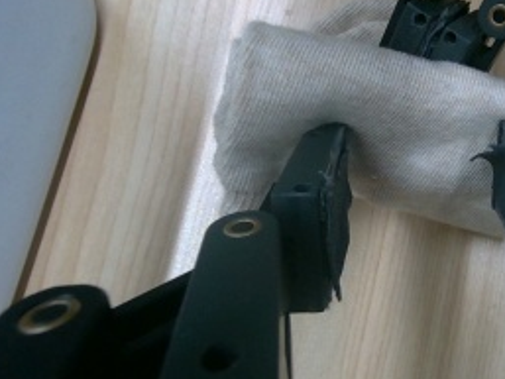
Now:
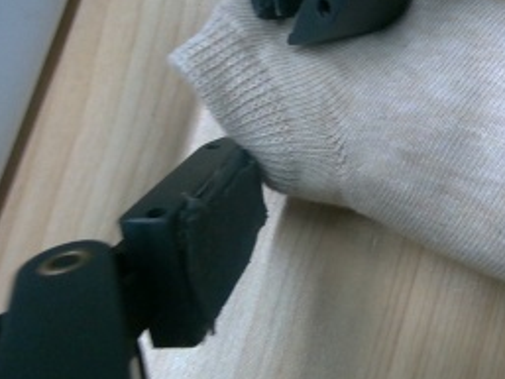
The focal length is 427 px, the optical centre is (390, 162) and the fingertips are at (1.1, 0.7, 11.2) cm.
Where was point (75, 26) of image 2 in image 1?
[92, 89]
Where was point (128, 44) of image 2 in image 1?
[138, 100]
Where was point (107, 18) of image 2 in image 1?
[118, 81]
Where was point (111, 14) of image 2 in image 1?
[121, 78]
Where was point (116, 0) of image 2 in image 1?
[126, 66]
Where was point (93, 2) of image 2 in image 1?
[106, 69]
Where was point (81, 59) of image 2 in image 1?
[99, 115]
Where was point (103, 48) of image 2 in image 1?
[117, 105]
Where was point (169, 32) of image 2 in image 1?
[171, 89]
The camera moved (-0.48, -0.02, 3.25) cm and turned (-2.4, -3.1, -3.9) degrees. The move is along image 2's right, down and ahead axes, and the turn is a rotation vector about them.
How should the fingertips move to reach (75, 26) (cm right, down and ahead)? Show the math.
In image 1: (92, 89)
Lens distortion: small
With the camera's turn undone = (92, 89) rotated by (2.4, 3.1, 3.9) degrees = (129, 54)
Disparity in x = 129 - 75 = 54 px
Pixels from centre = 129 - 390 = -261 px
Depth = (focal length × move right - pixels from centre × move ahead) / disparity = (427 × (-0.48) - (-261) × 3.25) / 54 = (-204.96 - (-848.25)) / 54 = 643.29 / 54 = 11.9 cm
Right of the camera = (x - centre x) × depth / focal length = (75 - 390) × 11.9 / 427 = -8.8 cm
Down from the camera = (y - centre y) × depth / focal length = (26 - 162) × 11.9 / 427 = -3.8 cm
From the fingertips = (right, down, depth) - fingertips = (-8.8, -3.8, 11.9) - (1.1, 0.7, 11.2) = (-9.9, -4.5, 0.7) cm
Is that point where the fingertips would close? no
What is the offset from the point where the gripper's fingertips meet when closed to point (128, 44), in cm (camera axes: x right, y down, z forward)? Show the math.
In image 1: (138, 100)
Lens distortion: small
With the camera's turn undone = (138, 100) rotated by (2.4, 3.1, 3.9) degrees = (172, 68)
Disparity in x = 172 - 128 = 44 px
Pixels from centre = 172 - 390 = -218 px
Depth = (focal length × move right - pixels from centre × move ahead) / disparity = (427 × (-0.48) - (-218) × 3.25) / 44 = (-204.96 - (-708.5)) / 44 = 503.54 / 44 = 11.4 cm
Right of the camera = (x - centre x) × depth / focal length = (128 - 390) × 11.4 / 427 = -7.0 cm
Down from the camera = (y - centre y) × depth / focal length = (44 - 162) × 11.4 / 427 = -3.2 cm
From the fingertips = (right, down, depth) - fingertips = (-7.0, -3.2, 11.4) - (1.1, 0.7, 11.2) = (-8.1, -3.9, 0.2) cm
Is that point where the fingertips would close? no
